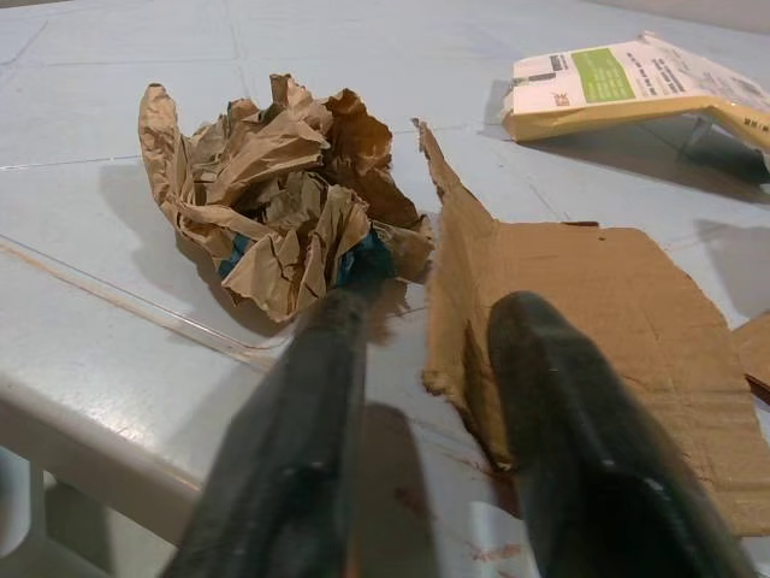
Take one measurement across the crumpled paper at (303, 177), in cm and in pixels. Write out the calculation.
True size ≈ 6.8 cm
Opposite edges: (166, 218), (391, 152)
Size in pixels = √((391 - 166)² + (218 - 152)²) = 234 px
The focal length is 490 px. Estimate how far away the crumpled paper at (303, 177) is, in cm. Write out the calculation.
Depth = focal length × true size / size in pixels = 490 × 6.8 / 234 = 14.2 cm
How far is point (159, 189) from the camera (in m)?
0.143
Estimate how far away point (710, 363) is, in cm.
12.3
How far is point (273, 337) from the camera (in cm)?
12.6
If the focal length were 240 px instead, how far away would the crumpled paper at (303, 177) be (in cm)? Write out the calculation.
Depth = focal length × true size / size in pixels = 240 × 6.8 / 234 = 7.0 cm
